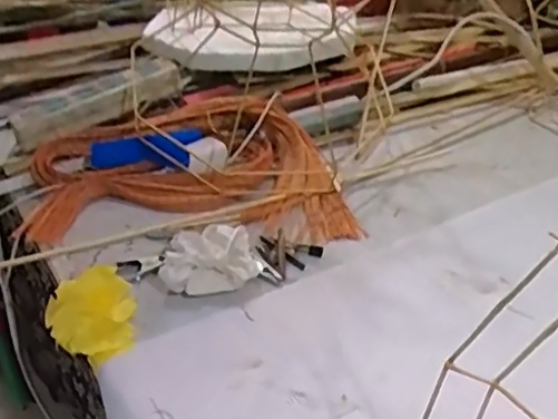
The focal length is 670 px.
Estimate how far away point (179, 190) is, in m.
0.773
